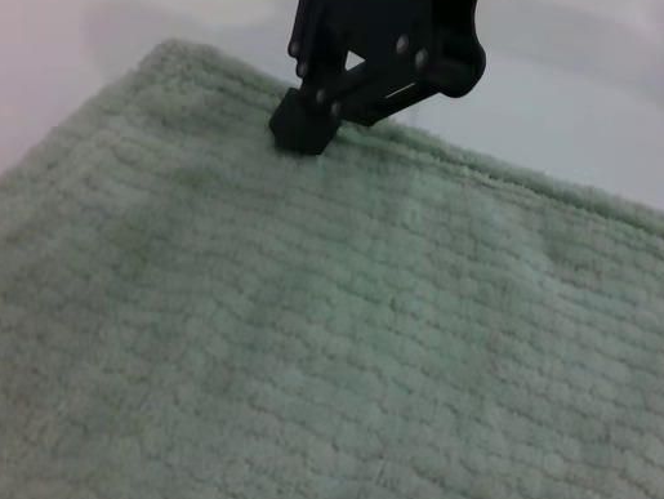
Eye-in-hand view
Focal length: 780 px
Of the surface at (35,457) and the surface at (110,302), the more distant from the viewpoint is the surface at (110,302).
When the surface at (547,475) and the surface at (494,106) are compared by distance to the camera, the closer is the surface at (547,475).
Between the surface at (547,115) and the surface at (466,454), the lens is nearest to the surface at (466,454).
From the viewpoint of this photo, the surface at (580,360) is 0.253 m away.
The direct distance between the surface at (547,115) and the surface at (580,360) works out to 0.142 m.
